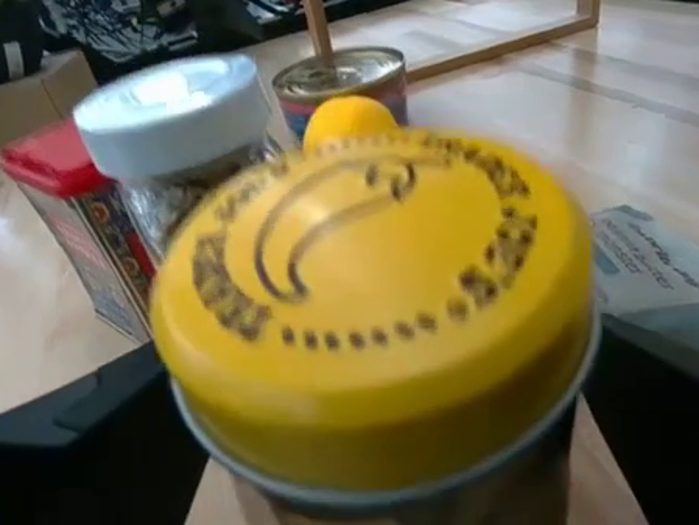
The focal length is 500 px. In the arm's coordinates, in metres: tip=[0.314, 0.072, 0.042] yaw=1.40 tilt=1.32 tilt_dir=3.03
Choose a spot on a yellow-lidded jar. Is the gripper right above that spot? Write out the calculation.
Yellow-lidded jar: pixel (343, 270)
Where the gripper would land: (445, 476)
Gap right in the image ≈ -0.003 m
Gap up in the image ≈ -0.036 m (measured in the arm's xy plane; from this camera angle, the point appears above the landing spot)
Image right, in the arm's axes = (cos(yaw), sin(yaw)) = (cos(1.40), sin(1.40)) = (0.170, 0.985)
Image up, in the arm's axes = (-sin(yaw), cos(yaw)) = (-0.985, 0.170)
Move = gap right · image right + gap up · image up = -0.003 · (0.170, 0.985) + (-0.036) · (-0.985, 0.170) = (0.035, -0.009) m
Goal = tip + move = (0.314, 0.072) + (0.035, -0.009) = (0.349, 0.063) m
Length of the move = √(0.035² + (-0.009)²) = 0.036 m
Lined up (within 0.02 m)? 0.036 ≥ 0.02, so no
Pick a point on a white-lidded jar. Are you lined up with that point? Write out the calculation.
White-lidded jar: pixel (170, 125)
Where the gripper would land: (445, 476)
Gap right in the image ≈ -0.043 m
Gap up in the image ≈ 0.023 m
Image right, in the arm's axes = (cos(yaw), sin(yaw)) = (cos(1.40), sin(1.40)) = (0.170, 0.985)
Image up, in the arm's axes = (-sin(yaw), cos(yaw)) = (-0.985, 0.170)
Move = gap right · image right + gap up · image up = -0.043 · (0.170, 0.985) + 0.023 · (-0.985, 0.170) = (-0.030, -0.038) m
Goal = tip + move = (0.314, 0.072) + (-0.030, -0.038) = (0.284, 0.034) m
Length of the move = √((-0.030)² + (-0.038)²) = 0.048 m
Lined up (within 0.02 m)? 0.048 ≥ 0.02, so no
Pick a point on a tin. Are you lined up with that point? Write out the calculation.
Tin: pixel (368, 73)
Where the gripper would land: (445, 476)
Gap right in the image ≈ -0.011 m
Gap up in the image ≈ 0.226 m
Image right, in the arm's axes = (cos(yaw), sin(yaw)) = (cos(1.40), sin(1.40)) = (0.170, 0.985)
Image up, in the arm's axes = (-sin(yaw), cos(yaw)) = (-0.985, 0.170)
Move = gap right · image right + gap up · image up = -0.011 · (0.170, 0.985) + 0.226 · (-0.985, 0.170) = (-0.224, 0.028) m
Goal = tip + move = (0.314, 0.072) + (-0.224, 0.028) = (0.090, 0.100) m
Length of the move = √((-0.224)² + 0.028²) = 0.226 m
Lined up (within 0.02 m)? 0.226 ≥ 0.02, so no
